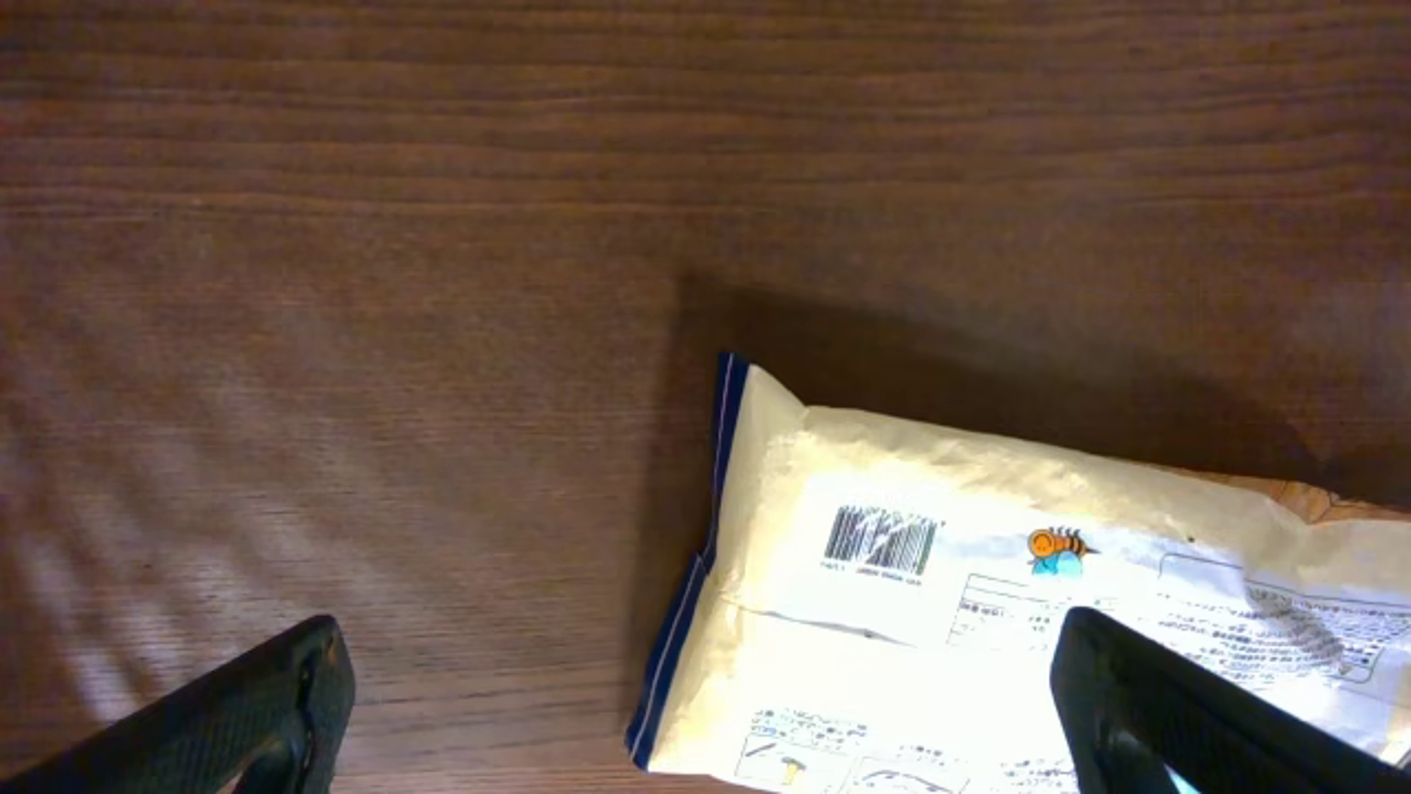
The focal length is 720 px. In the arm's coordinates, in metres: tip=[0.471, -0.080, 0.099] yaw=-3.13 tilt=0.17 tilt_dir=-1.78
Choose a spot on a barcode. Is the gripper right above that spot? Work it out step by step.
Barcode: at (878, 537)
Going straight down, the gripper lands at: (692, 409)
Gap right in the picture ≈ 0.045 m
Gap up in the picture ≈ -0.023 m
Picture right, in the arm's axes = (cos(yaw), sin(yaw)) = (cos(-3.13), sin(-3.13)) = (-1.000, -0.012)
Picture up, in the arm's axes = (-sin(yaw), cos(yaw)) = (0.012, -1.000)
Move = gap right × picture right + gap up × picture up = 0.045 × (-1.000, -0.012) + (-0.023) × (0.012, -1.000) = (-0.045, 0.022) m
Goal = tip + move = (0.471, -0.080) + (-0.045, 0.022) = (0.426, -0.058) m
Distance to move = √((-0.045)² + 0.022²) = 0.050 m
Lined up (within 0.02 m)? 0.050 ≥ 0.02, so no
